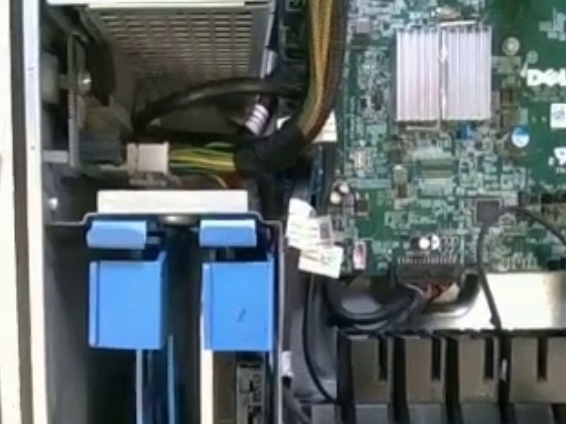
**Going sideways from the right border of the picture to the blue drive cage, would the path cross the finned silver heatsink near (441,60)'s horizontal position?**
yes

**Is the finned silver heatsink's pixel x-coordinate greater than half the image width?**
yes

**A caption banner slides in from one edge of the photo. From which edge, top or bottom, must it come to cover the blue drive cage before the finned silver heatsink?**
bottom

**Making a collage where they overlap and the real depth order is kept, which of the finned silver heatsink or the blue drive cage goes in front?**
the blue drive cage

**If a loop walks image rows from top to bottom, which of the blue drive cage or the finned silver heatsink does it hit last?**
the blue drive cage

